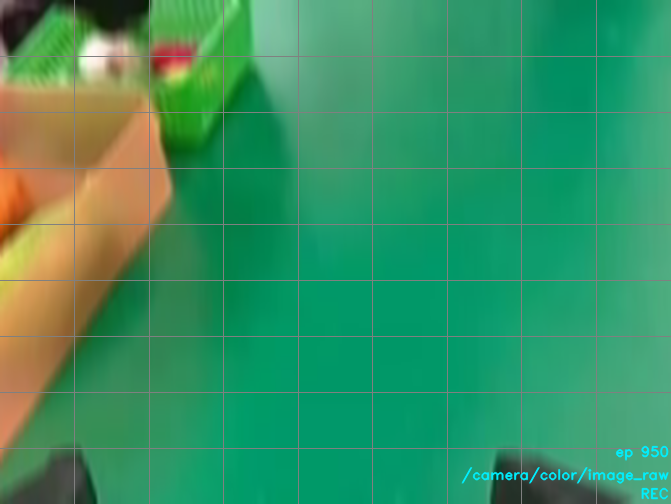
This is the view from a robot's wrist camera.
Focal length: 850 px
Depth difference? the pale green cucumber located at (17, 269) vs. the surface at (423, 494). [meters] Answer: The extra depth of the pale green cucumber located at (17, 269) over the surface at (423, 494) is 0.084 metres.
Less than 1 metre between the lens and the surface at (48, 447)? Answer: Yes.
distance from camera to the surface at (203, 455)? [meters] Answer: The camera's distance to the surface at (203, 455) comes out to 0.389 metres.
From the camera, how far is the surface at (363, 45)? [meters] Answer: In this image, the depth of the surface at (363, 45) is roughly 0.589 metres.
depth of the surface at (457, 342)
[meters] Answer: From the lens, the surface at (457, 342) is about 0.406 metres away.
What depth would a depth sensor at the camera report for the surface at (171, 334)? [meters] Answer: The camera's distance to the surface at (171, 334) comes out to 0.447 metres.
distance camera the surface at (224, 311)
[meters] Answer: In camera coordinates, the surface at (224, 311) has a depth of 0.450 metres.
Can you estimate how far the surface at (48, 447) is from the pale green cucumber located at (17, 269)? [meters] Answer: distance from the pale green cucumber located at (17, 269) to the surface at (48, 447) is roughly 0.098 metres
